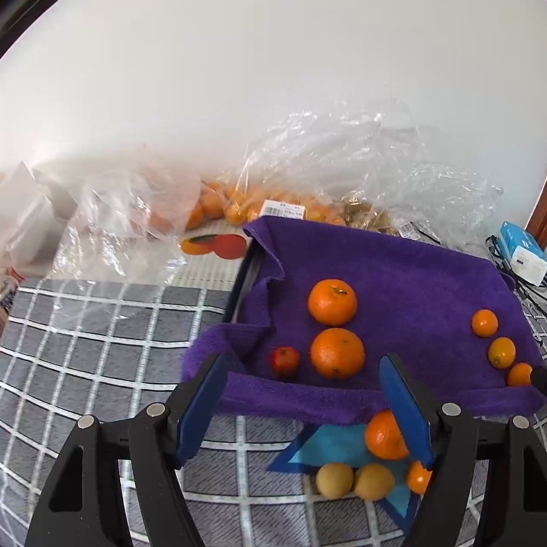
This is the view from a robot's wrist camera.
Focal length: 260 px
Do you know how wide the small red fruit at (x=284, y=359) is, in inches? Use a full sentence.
The small red fruit at (x=284, y=359) has a width of 0.8 inches.
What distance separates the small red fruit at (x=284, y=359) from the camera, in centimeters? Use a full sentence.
From the viewpoint of this photo, the small red fruit at (x=284, y=359) is 18.4 centimeters away.
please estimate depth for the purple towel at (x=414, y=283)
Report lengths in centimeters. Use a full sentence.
The purple towel at (x=414, y=283) lies at roughly 29.9 centimeters from the camera.
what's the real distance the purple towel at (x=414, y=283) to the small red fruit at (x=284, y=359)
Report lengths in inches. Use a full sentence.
The purple towel at (x=414, y=283) and the small red fruit at (x=284, y=359) sit about 7.7 inches from each other.
